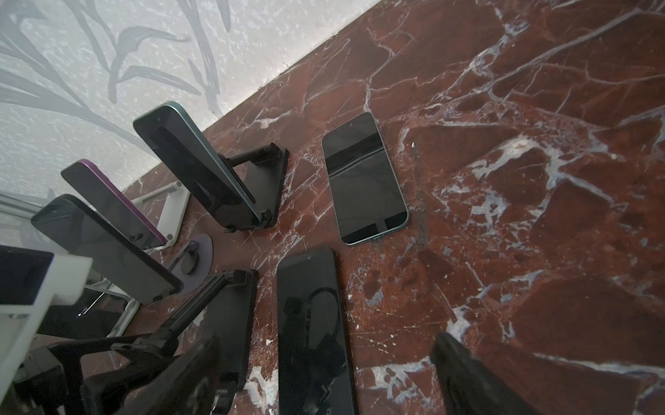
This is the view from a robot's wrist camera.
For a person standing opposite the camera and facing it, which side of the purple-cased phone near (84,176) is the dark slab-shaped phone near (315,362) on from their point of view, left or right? Left.
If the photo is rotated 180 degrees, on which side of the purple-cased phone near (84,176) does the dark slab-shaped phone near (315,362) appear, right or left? Left.
